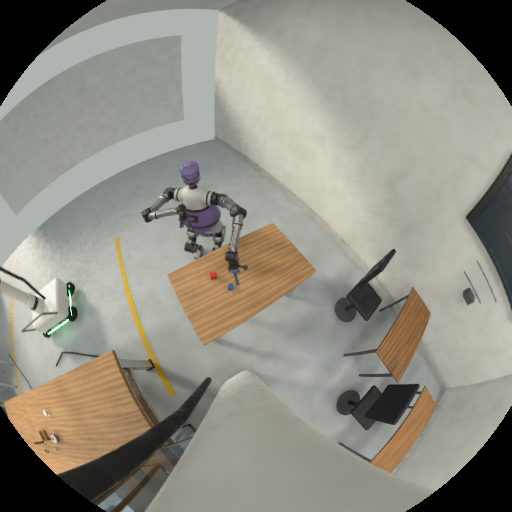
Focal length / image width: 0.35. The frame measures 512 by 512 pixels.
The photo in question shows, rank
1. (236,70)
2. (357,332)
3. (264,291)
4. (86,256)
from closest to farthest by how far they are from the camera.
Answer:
(264,291) < (357,332) < (86,256) < (236,70)

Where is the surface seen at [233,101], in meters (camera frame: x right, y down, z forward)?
(-0.522, -3.585, 3.030)

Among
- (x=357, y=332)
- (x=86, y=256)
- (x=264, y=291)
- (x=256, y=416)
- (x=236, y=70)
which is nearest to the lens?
(x=256, y=416)

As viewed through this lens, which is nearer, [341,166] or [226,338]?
[226,338]

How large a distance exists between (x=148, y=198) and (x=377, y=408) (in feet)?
14.75

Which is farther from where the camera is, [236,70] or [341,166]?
[236,70]

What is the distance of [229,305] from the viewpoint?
138.2cm

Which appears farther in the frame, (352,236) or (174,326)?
(352,236)

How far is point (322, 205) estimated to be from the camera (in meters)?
2.75

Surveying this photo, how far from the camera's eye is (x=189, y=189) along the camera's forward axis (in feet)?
4.47

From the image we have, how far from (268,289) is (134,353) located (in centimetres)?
182.9

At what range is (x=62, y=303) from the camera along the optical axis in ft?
4.50

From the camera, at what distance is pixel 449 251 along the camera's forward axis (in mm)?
1192

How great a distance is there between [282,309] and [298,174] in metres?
2.25

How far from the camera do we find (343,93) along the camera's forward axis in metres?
1.37

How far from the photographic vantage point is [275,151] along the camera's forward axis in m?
2.99

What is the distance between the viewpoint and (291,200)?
10.632ft

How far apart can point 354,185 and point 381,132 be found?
85.8cm

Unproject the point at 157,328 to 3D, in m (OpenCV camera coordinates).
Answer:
(-1.196, 0.881, 1.819)

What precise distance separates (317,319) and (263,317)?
70.0 centimetres

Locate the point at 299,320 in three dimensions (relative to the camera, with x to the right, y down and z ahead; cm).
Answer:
(53.9, 79.9, 207.1)

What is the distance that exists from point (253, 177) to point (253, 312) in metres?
3.02

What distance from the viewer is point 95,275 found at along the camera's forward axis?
2017mm
